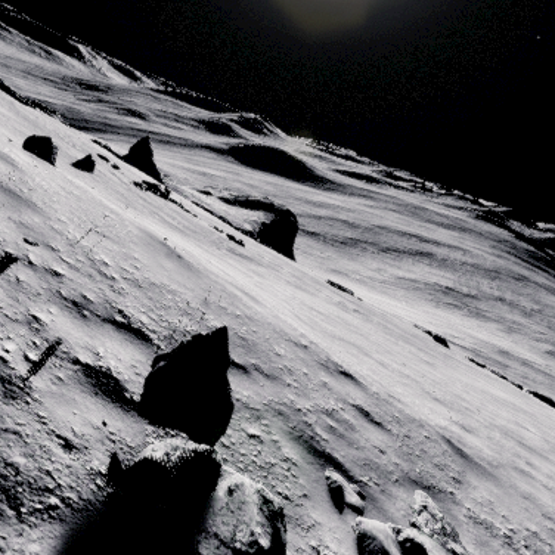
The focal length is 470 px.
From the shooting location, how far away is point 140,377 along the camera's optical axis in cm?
419

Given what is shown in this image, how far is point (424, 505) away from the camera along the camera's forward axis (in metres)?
5.54

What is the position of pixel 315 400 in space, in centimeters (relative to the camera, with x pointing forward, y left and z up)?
(625, -49, -151)

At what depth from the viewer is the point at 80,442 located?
3.11 metres

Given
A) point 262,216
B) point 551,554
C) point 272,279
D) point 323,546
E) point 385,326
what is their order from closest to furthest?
point 323,546 < point 551,554 < point 272,279 < point 385,326 < point 262,216

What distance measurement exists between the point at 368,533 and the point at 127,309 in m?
3.06

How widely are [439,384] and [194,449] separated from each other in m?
10.9

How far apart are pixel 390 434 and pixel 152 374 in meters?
4.50

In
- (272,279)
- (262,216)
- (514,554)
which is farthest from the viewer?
(262,216)

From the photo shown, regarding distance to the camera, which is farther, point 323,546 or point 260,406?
point 260,406

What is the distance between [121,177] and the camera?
58.8 feet

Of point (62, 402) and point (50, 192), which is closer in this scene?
point (62, 402)

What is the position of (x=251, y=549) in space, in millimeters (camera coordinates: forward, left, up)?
(3003, 143, -1554)

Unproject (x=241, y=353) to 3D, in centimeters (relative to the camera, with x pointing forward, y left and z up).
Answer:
(603, 44, -89)

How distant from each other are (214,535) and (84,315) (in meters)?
2.28

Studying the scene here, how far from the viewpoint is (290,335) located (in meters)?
7.79

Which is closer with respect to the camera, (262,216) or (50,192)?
(50,192)

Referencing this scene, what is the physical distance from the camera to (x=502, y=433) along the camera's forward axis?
1146 cm

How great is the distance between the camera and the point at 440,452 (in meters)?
7.63

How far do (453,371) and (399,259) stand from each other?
203 feet

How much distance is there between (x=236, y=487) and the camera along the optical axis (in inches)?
132

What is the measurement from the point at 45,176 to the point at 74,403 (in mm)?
4552

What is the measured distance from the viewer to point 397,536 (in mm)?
4545
